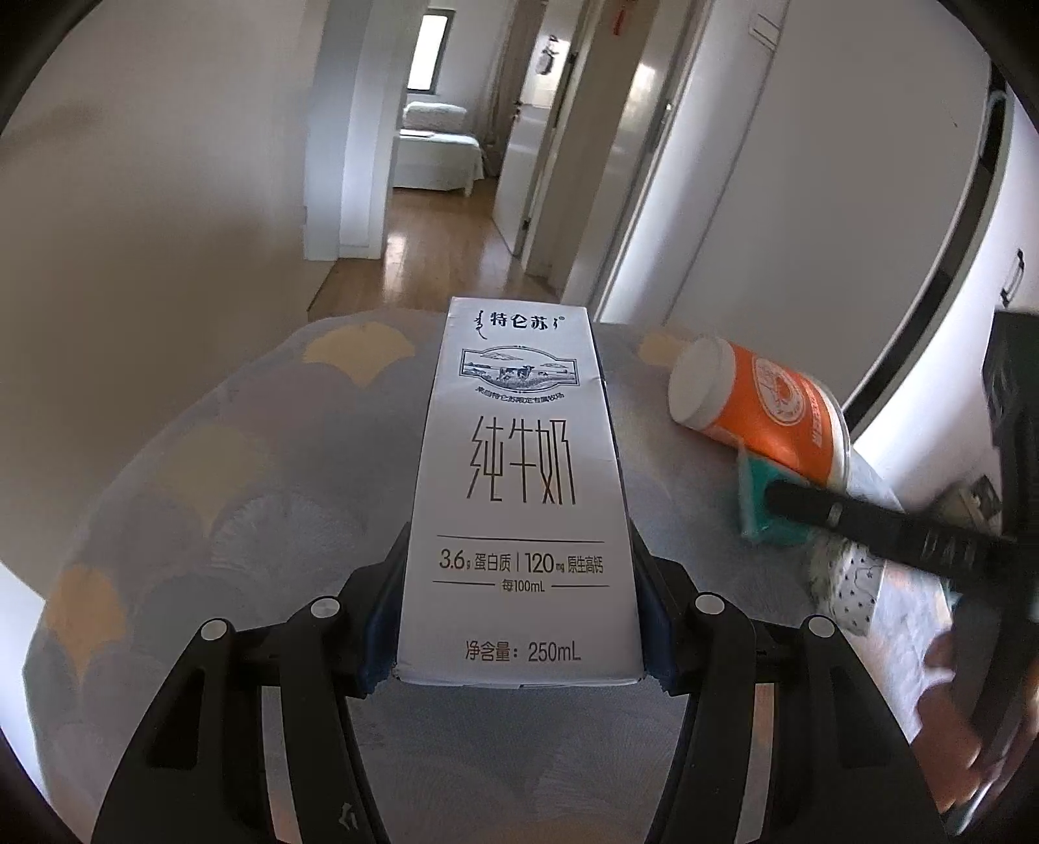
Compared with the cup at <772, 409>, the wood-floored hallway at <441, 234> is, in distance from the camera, farther.
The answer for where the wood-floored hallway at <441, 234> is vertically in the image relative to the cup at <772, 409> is up.
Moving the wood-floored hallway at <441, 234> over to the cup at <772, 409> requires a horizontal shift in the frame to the right.
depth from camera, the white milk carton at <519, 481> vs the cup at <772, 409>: closer
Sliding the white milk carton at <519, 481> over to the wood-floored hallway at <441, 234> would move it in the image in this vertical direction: up.
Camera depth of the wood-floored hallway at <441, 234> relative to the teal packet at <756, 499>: farther.
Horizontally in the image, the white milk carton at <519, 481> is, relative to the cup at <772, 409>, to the left.
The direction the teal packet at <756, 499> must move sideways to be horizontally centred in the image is left.
